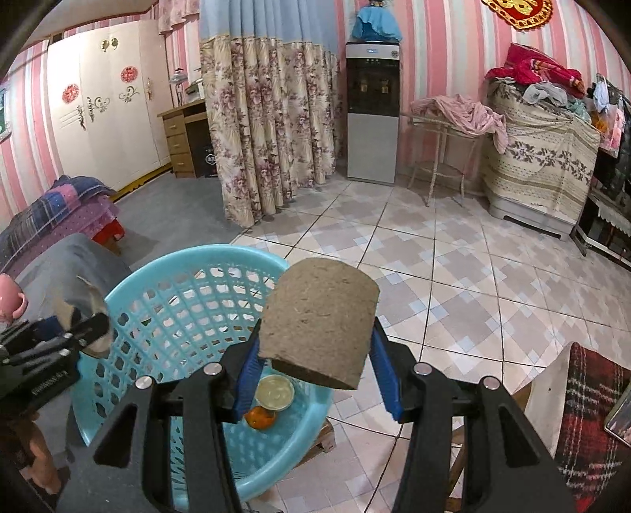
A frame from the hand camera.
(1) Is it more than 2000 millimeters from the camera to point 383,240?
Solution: No.
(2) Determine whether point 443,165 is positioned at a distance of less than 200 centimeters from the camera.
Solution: Yes.
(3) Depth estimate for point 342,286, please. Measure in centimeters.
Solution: 11.5 centimeters.
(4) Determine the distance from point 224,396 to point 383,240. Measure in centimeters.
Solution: 109.5 centimeters.
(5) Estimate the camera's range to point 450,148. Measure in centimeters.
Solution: 143.7 centimeters.
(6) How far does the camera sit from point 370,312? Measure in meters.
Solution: 0.114 meters.
